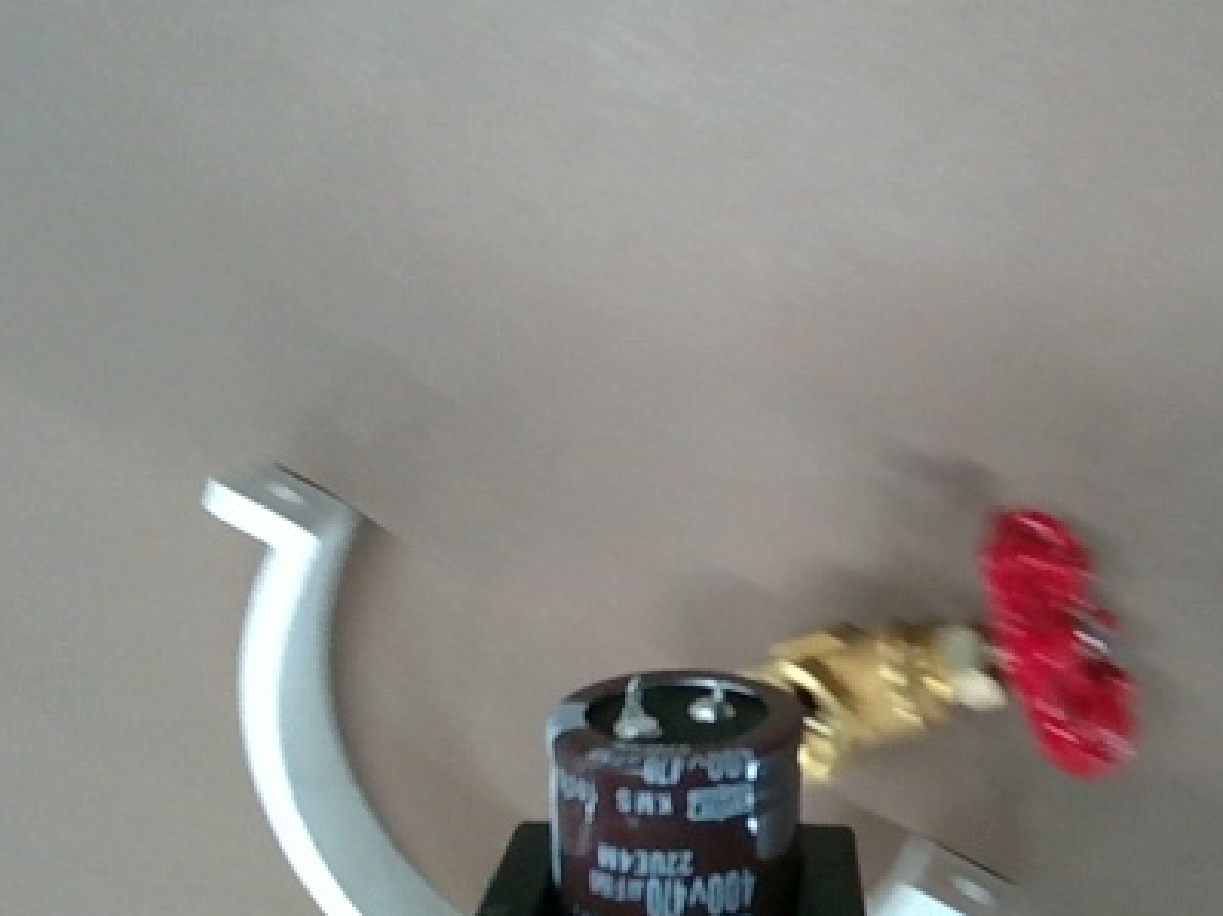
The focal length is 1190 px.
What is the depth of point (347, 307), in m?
0.270
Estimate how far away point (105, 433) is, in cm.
28.9
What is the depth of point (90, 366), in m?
0.286
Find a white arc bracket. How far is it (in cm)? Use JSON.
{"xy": [354, 871], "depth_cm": 28.0}
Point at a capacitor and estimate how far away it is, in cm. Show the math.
Position in the image: (672, 764)
Edge pixels: (562, 899), (795, 899)
Apparent size = 795 - 562 = 233 px
Actual size ~ 2.7 cm
Depth = focal length * actual size / apparent size = 1190 * 2.7 / 233 = 13.8 cm
